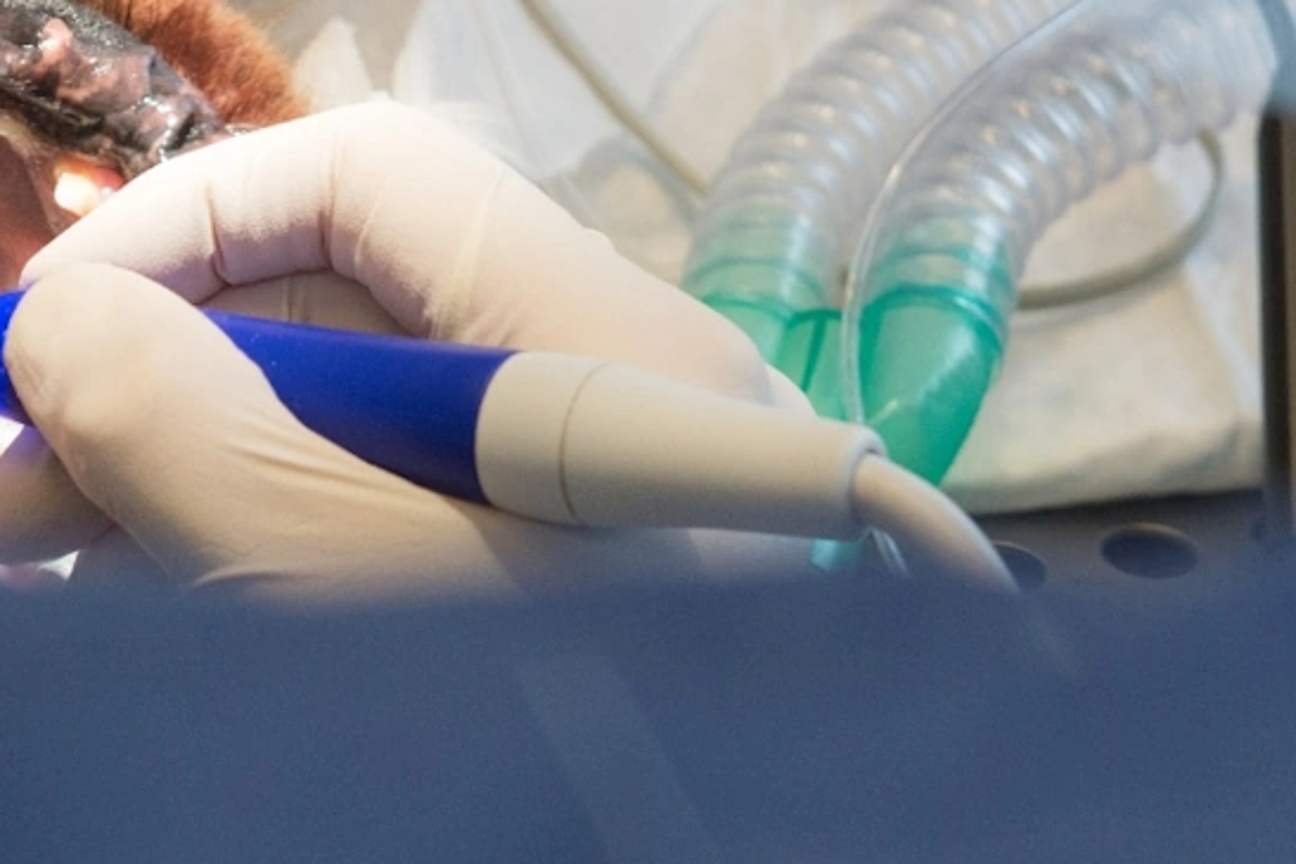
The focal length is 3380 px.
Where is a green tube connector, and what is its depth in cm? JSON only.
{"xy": [894, 349], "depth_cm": 54.4}
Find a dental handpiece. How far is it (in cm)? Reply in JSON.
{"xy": [527, 432], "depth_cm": 41.6}
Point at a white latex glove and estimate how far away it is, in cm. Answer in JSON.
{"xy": [339, 266], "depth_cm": 48.1}
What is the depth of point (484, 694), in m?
0.38
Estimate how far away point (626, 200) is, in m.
0.62
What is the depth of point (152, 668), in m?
0.38
